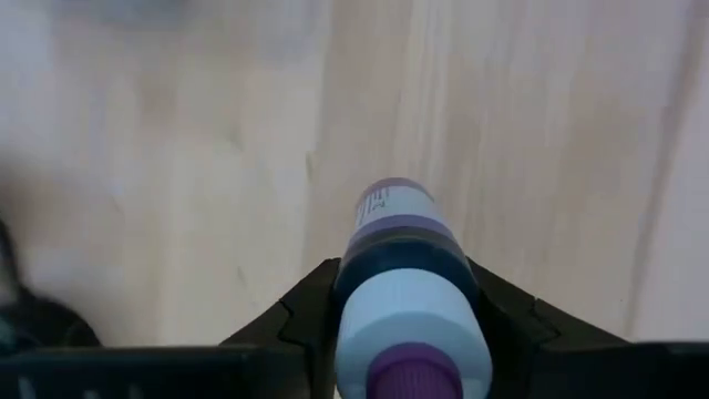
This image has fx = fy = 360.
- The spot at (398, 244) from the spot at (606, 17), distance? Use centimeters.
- 19 cm
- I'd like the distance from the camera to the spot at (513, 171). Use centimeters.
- 21 cm
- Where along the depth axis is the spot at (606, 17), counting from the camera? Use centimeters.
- 18 cm
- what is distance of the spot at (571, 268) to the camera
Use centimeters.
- 21 cm
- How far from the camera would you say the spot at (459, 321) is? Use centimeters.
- 6 cm
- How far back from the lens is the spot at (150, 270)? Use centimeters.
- 24 cm
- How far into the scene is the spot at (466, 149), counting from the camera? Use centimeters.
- 21 cm
